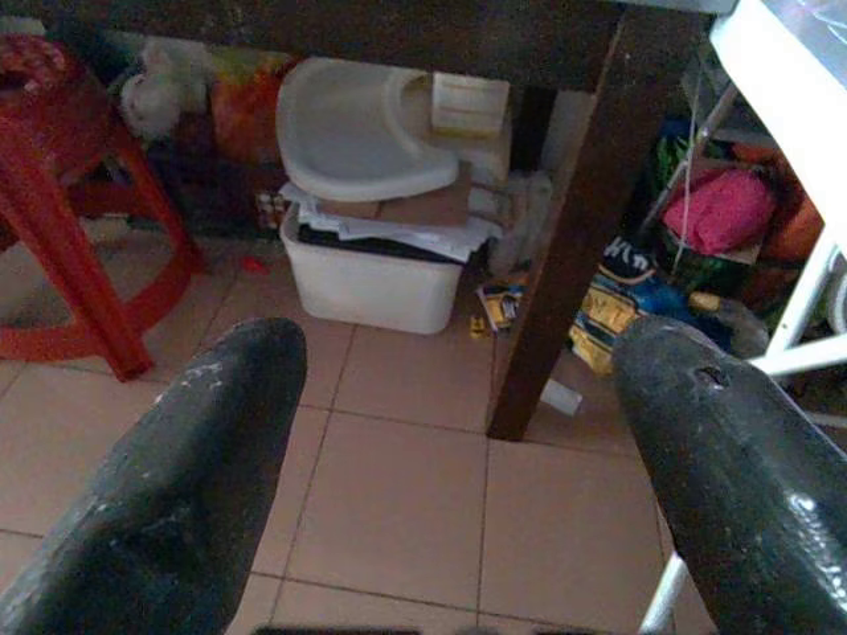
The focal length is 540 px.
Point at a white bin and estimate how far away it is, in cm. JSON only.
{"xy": [387, 291], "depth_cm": 92.2}
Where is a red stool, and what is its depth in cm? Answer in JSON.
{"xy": [60, 125], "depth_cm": 67.4}
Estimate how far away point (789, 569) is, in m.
0.055
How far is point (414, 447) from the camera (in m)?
0.866
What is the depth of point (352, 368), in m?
0.951
